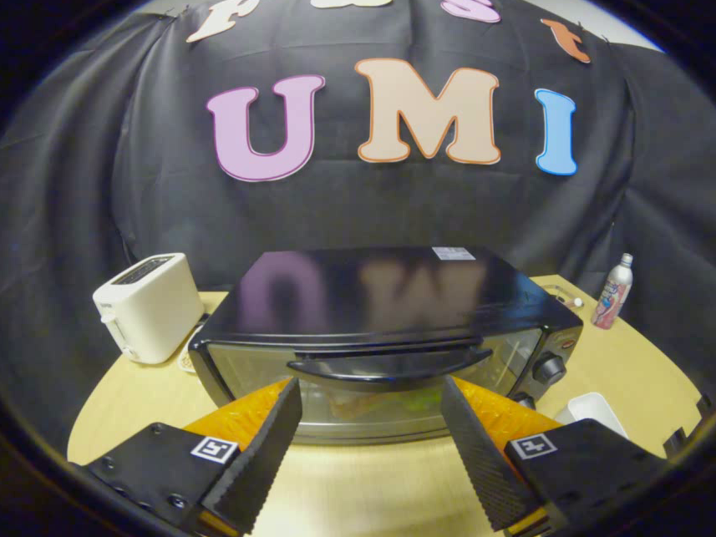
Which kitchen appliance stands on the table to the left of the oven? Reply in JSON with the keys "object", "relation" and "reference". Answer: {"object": "pop-up toaster", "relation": "left of", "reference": "oven"}
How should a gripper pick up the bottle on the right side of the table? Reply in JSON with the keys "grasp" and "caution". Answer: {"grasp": "close the fingers around the middle of its body from the side", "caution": "keep it upright and don't squeeze too hard"}
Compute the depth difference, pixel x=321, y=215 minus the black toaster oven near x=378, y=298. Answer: ~15.8 inches
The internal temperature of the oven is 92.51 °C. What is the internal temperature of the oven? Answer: 92.51 °C
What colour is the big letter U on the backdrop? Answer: Light purple
